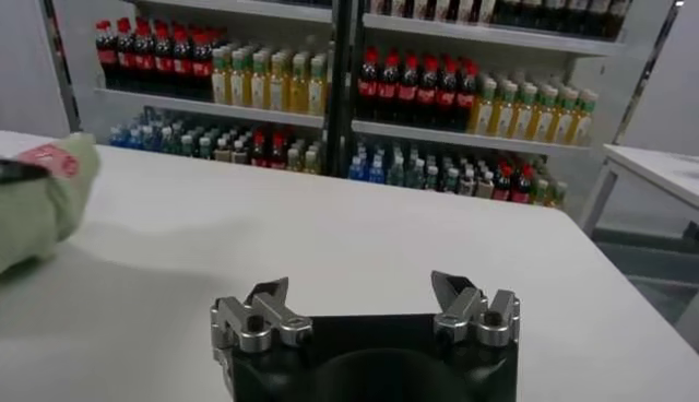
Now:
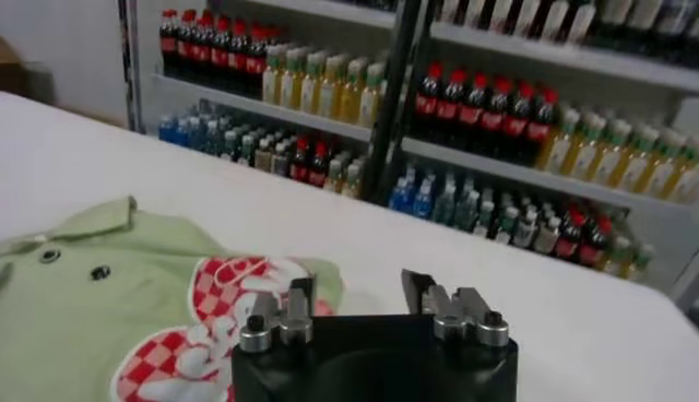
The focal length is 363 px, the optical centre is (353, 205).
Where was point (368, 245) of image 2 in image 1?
[352, 208]
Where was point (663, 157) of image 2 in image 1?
[563, 110]
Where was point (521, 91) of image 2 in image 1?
[447, 66]
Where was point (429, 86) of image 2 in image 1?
[369, 71]
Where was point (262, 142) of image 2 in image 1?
[220, 141]
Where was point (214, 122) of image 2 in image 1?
[168, 129]
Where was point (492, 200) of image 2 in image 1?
[435, 164]
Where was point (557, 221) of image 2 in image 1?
[491, 174]
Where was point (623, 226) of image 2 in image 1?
[542, 170]
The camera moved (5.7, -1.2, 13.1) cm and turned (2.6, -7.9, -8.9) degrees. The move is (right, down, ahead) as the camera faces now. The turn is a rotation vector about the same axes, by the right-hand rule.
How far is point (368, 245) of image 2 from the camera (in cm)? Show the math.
In image 1: (352, 208)
Lens distortion: small
Corrected for the turn = (352, 208) rotated by (-2.6, 7.9, 8.9) degrees = (400, 228)
Parallax in x = 400 - 368 = 32 px
Pixels from centre = 400 - 353 = 47 px
Depth = (focal length * move right - pixels from centre * move ahead) / parallax = (363 * 5.7 - 47 * 13.1) / 32 = (2069.1 - 615.7) / 32 = 1453.4 / 32 = 45.4 cm
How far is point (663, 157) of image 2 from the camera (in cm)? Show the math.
In image 1: (563, 110)
Lens distortion: small
Corrected for the turn = (563, 110) rotated by (-2.6, 7.9, 8.9) degrees = (646, 159)
Parallax in x = 646 - 663 = -17 px
Pixels from centre = 646 - 353 = 293 px
Depth = (focal length * move right - pixels from centre * move ahead) / parallax = (363 * 5.7 - 293 * 13.1) / (-17) = (2069.1 - 3838.3) / (-17) = -1769.2 / (-17) = 104.1 cm
